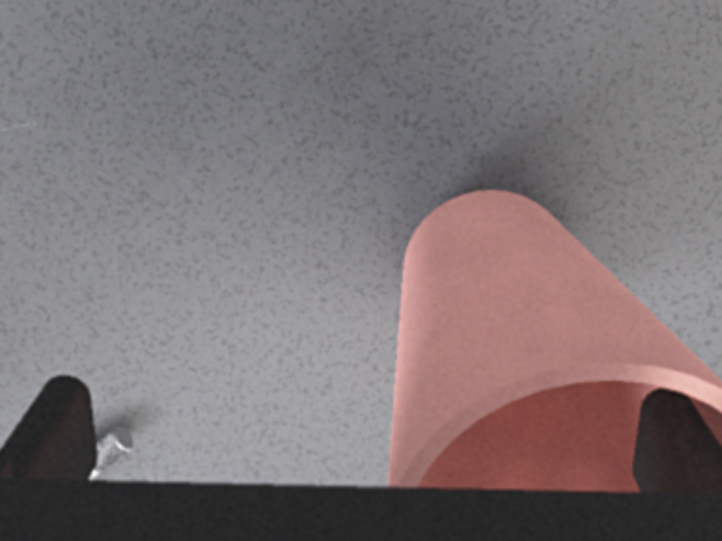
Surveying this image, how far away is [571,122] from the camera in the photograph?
0.720ft

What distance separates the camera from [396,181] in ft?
0.740

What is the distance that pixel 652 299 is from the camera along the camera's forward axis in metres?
0.242

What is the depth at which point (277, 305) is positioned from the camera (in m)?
0.241

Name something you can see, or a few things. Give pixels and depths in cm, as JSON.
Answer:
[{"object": "cup", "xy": [527, 334], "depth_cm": 13.9}]

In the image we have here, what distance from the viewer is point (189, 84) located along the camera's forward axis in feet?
0.700

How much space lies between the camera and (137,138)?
0.219 metres
